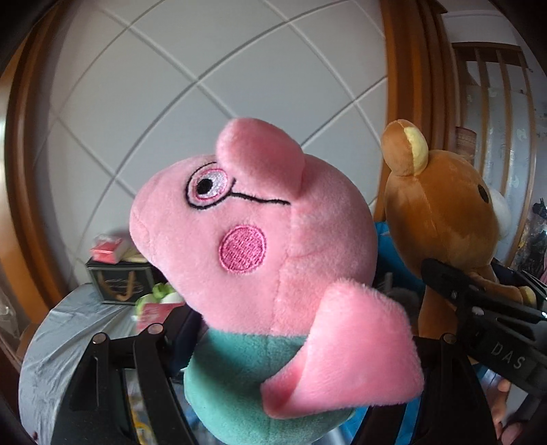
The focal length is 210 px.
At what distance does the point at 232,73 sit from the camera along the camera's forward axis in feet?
1.711

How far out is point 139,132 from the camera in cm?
48.7

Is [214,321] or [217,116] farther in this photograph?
[217,116]

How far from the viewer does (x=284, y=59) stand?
54.1cm

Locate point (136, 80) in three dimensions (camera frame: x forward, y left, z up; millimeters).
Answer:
(408, 415, 452)

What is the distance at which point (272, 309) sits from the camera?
7.3cm

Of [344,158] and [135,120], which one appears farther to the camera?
[344,158]

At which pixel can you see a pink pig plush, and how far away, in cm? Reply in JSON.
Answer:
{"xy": [259, 239], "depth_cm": 7.3}

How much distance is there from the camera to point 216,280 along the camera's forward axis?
0.247ft

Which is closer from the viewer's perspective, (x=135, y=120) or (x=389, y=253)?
(x=135, y=120)

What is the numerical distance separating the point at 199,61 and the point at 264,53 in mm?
216

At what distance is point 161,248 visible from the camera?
7.9 centimetres

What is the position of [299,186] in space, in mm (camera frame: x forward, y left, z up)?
(75, -9, 16)

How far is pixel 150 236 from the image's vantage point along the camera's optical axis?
80 millimetres

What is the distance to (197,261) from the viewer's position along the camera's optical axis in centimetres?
7.6

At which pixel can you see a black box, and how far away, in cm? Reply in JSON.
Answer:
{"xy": [119, 284], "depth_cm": 55.7}

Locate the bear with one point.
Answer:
(441,212)

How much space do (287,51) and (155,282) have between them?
90.5 cm

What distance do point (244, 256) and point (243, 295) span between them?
15 millimetres

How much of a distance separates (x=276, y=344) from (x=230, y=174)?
0.066 metres
